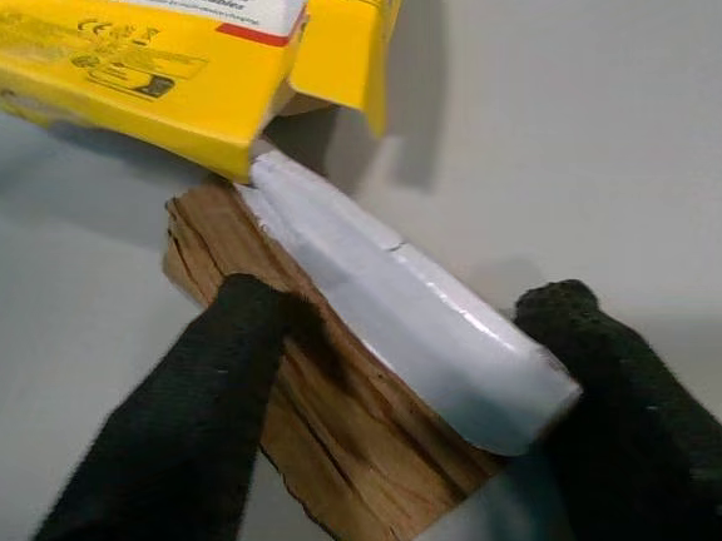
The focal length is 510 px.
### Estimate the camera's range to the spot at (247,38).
114 millimetres

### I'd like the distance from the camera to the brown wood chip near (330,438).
90 millimetres

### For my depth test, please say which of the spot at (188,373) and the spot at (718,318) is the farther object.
the spot at (718,318)

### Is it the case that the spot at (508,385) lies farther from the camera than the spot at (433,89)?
no

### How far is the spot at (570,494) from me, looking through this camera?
76 millimetres

